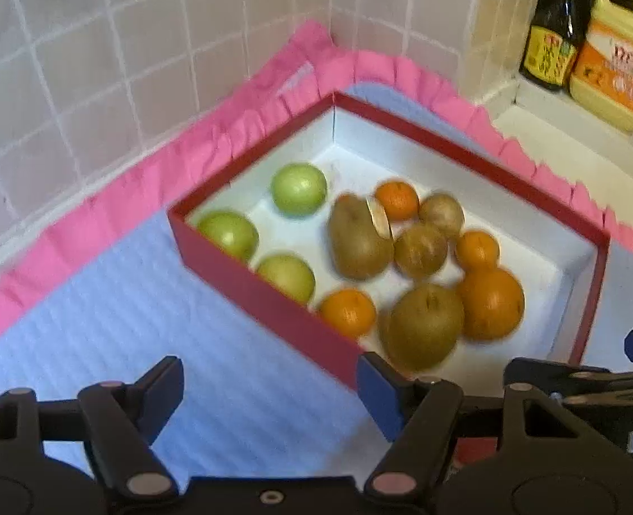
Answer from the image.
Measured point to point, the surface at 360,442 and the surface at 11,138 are 36.1cm apart.
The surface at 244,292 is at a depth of 29.1cm.
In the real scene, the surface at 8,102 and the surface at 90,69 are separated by 7.9cm, point to point.
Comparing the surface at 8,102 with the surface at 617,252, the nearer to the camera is the surface at 8,102.
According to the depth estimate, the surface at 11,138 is 27.4cm from the camera.
